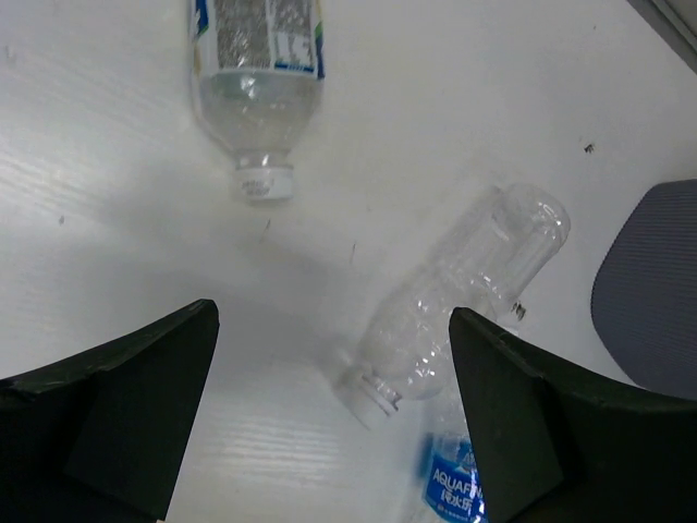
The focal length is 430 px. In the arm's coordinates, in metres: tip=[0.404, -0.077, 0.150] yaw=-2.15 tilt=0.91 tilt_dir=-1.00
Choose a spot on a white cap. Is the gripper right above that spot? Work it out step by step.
White cap: at (263, 184)
Spot straight below the gripper: (239, 277)
Gap right in the image ≈ 0.002 m
Gap up in the image ≈ 0.053 m
Image right, in the arm's axes = (cos(yaw), sin(yaw)) = (cos(-2.15), sin(-2.15)) = (-0.547, -0.837)
Image up, in the arm's axes = (-sin(yaw), cos(yaw)) = (0.837, -0.547)
Move = gap right × image right + gap up × image up = 0.002 × (-0.547, -0.837) + 0.053 × (0.837, -0.547) = (0.043, -0.031) m
New position = tip + move = (0.404, -0.077) + (0.043, -0.031) = (0.447, -0.108) m
Distance to move = √(0.043² + (-0.031)²) = 0.053 m
Lined up (within 0.02 m)? 0.053 ≥ 0.02, so no
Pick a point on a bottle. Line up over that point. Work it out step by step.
Bottle: at (257, 68)
Spot straight below the gripper: (239, 277)
Gap right in the image ≈ -0.007 m, after correcting for the viewing angle (in raw pixels, the point is right of the landing spot)
Gap up in the image ≈ 0.104 m
Image right, in the arm's axes = (cos(yaw), sin(yaw)) = (cos(-2.15), sin(-2.15)) = (-0.547, -0.837)
Image up, in the arm's axes = (-sin(yaw), cos(yaw)) = (0.837, -0.547)
Move = gap right × image right + gap up × image up = -0.007 × (-0.547, -0.837) + 0.104 × (0.837, -0.547) = (0.091, -0.051) m
New position = tip + move = (0.404, -0.077) + (0.091, -0.051) = (0.495, -0.128) m
Distance to move = √(0.091² + (-0.051)²) = 0.104 m
Lined up before moving (within 0.02 m)? 0.104 ≥ 0.02, so no
